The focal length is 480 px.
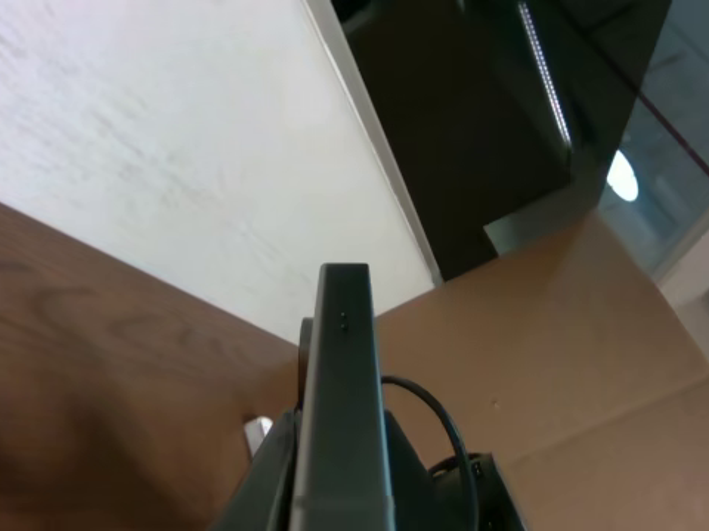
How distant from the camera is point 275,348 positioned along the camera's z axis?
102.4 cm

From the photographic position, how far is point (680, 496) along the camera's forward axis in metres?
0.88

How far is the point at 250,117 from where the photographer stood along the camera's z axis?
1.676 ft

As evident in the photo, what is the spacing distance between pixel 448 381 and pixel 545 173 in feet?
1.62

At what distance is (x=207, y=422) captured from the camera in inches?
25.51

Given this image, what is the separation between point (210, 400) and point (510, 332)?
685mm

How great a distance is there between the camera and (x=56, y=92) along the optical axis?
0.40 m

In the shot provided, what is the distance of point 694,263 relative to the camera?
2.81m

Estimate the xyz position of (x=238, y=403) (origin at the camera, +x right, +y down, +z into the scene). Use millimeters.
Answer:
(-184, 219, 760)

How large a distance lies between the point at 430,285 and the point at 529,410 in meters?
0.36

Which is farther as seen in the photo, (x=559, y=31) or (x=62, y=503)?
(x=559, y=31)

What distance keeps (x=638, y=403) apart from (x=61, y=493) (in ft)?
3.24

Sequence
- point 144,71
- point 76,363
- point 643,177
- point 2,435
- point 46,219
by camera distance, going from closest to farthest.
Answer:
point 2,435 < point 144,71 < point 76,363 < point 46,219 < point 643,177

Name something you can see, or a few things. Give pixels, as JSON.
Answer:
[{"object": "phone", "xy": [346, 368]}]

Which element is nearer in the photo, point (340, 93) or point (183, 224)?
point (340, 93)

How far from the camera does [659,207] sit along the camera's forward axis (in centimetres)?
328.3

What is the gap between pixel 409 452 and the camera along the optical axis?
75mm

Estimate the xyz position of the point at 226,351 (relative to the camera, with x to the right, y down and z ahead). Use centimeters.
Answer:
(-21.5, 14.5, 80.5)
